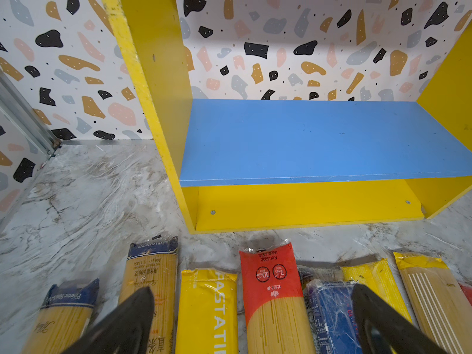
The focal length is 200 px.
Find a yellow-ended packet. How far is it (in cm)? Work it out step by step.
Location: (207, 321)
Edge pixels: (178, 311), (237, 311)
Apparent size = 237 − 178 = 59 px
Physical size ≈ 8.1 cm
Distance = focal length × physical size / apparent size = 200 × 8.1 / 59 = 27.5 cm
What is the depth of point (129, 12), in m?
0.14
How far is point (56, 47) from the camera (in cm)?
37.9
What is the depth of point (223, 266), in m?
0.34
